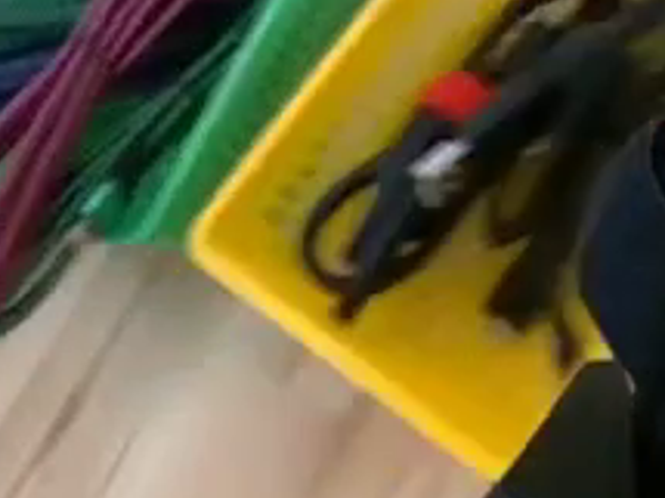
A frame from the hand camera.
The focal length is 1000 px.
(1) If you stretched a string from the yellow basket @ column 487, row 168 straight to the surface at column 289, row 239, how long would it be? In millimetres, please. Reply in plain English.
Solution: In the real scene, the yellow basket @ column 487, row 168 and the surface at column 289, row 239 are separated by 56 mm, point to point.
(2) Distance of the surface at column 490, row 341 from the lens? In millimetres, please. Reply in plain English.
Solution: The surface at column 490, row 341 is at a depth of 261 mm.
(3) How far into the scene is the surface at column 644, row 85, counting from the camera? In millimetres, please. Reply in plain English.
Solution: From the viewpoint of this photo, the surface at column 644, row 85 is 230 mm away.
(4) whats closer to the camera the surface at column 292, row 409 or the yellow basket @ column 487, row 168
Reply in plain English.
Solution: Depth-wise, of the surface at column 292, row 409 and the yellow basket @ column 487, row 168, the nearer is the yellow basket @ column 487, row 168.
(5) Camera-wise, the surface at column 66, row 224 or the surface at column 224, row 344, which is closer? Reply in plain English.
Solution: Looking at the surface at column 66, row 224 and the surface at column 224, row 344, what sits nearer the lens is the surface at column 66, row 224.
